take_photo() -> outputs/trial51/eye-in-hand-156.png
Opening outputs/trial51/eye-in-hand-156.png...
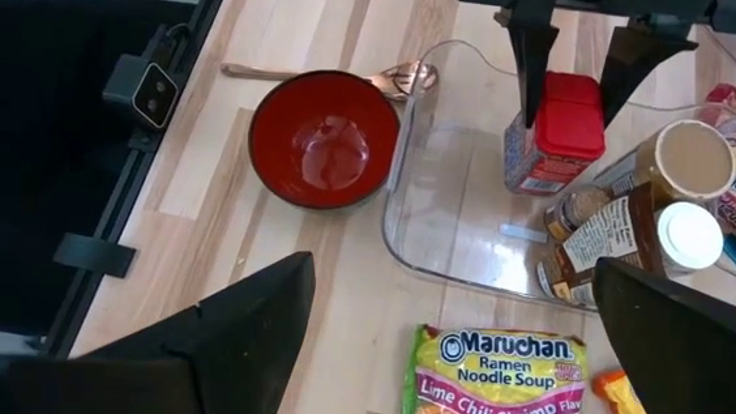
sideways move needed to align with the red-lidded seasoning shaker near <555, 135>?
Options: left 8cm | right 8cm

right 8cm

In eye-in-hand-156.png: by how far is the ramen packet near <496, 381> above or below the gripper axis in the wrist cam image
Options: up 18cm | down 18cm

down 18cm

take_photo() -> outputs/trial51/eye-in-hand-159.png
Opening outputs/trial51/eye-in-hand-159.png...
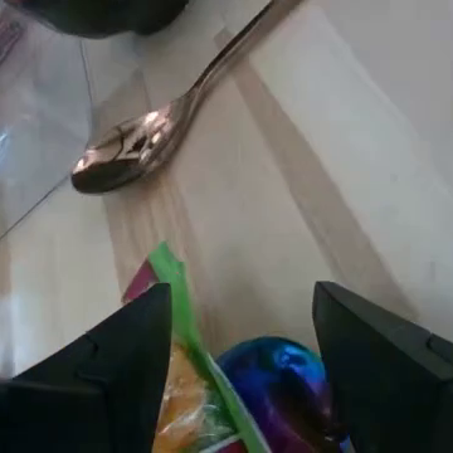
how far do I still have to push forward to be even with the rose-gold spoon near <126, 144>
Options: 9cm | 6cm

9cm

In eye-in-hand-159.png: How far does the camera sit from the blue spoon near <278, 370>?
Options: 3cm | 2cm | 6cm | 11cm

11cm

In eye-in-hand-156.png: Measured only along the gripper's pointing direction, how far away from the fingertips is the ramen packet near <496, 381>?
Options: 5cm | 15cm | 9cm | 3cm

15cm

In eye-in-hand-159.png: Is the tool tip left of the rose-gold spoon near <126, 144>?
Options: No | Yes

No

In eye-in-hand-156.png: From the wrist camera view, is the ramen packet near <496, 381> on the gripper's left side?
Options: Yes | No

No

